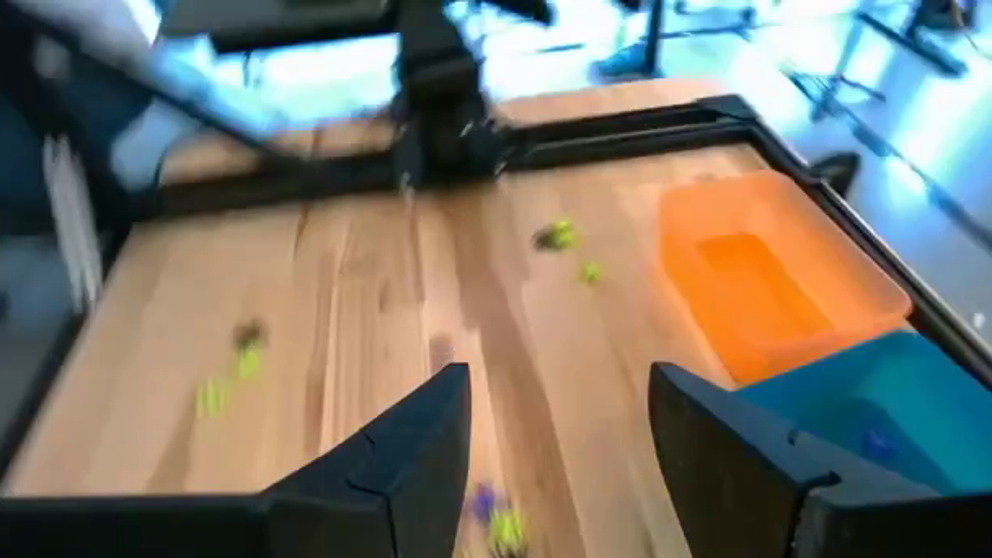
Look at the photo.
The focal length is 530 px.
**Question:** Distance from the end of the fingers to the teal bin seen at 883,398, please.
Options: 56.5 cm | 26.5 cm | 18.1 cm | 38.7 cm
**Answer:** 38.7 cm

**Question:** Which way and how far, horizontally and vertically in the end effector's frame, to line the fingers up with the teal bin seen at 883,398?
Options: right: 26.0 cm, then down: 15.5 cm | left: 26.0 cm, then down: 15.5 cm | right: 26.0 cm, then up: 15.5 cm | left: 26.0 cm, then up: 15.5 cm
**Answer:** right: 26.0 cm, then down: 15.5 cm

